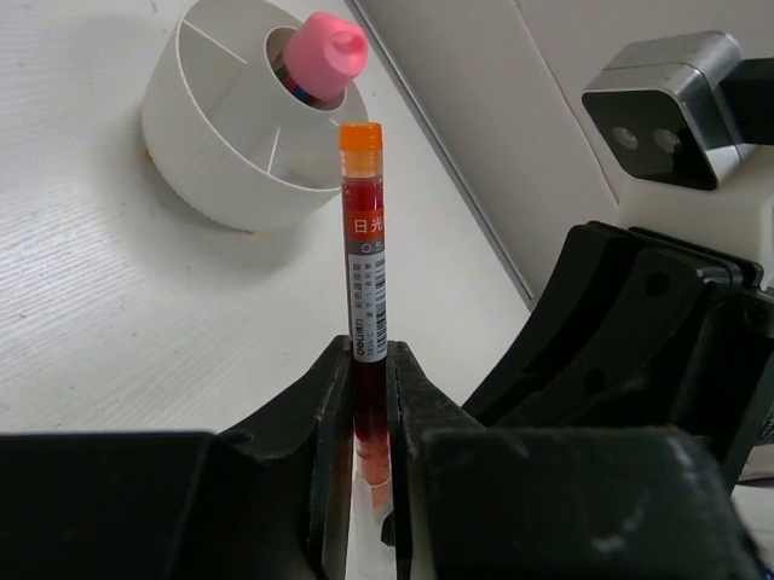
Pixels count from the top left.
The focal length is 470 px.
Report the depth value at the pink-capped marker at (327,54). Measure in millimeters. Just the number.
271
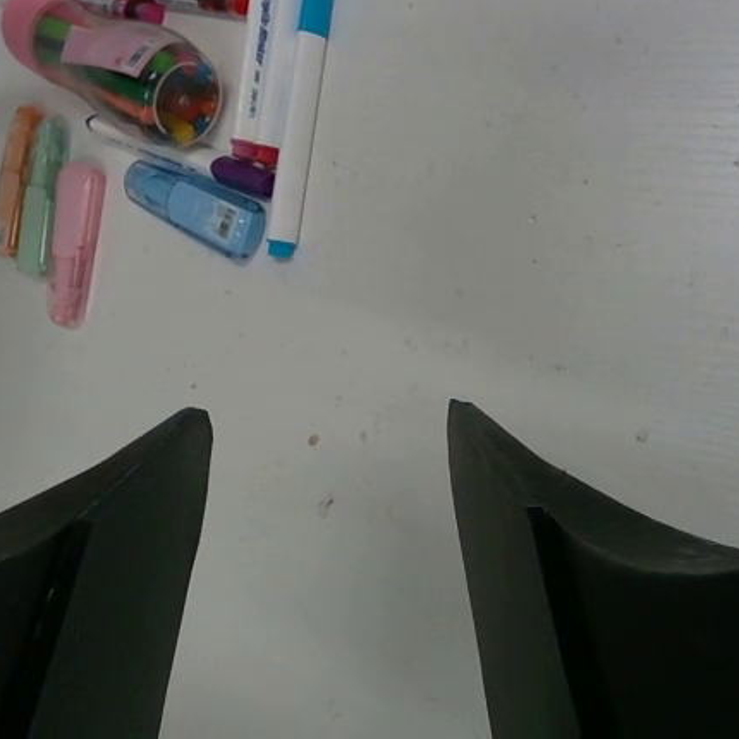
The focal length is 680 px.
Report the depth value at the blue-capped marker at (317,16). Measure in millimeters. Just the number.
275
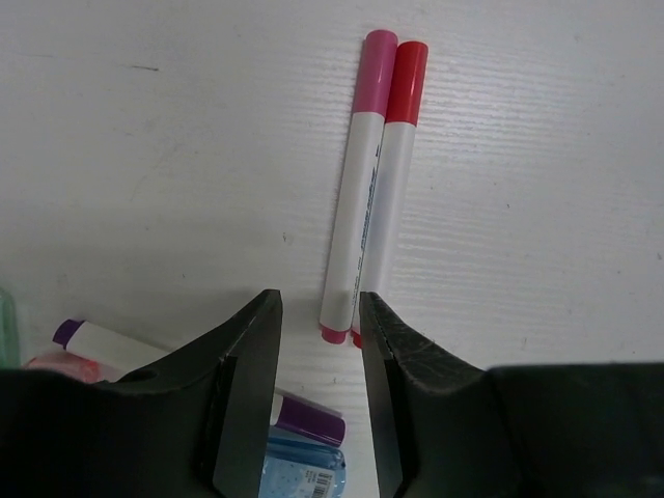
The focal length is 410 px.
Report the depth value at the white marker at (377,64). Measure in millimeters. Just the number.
152
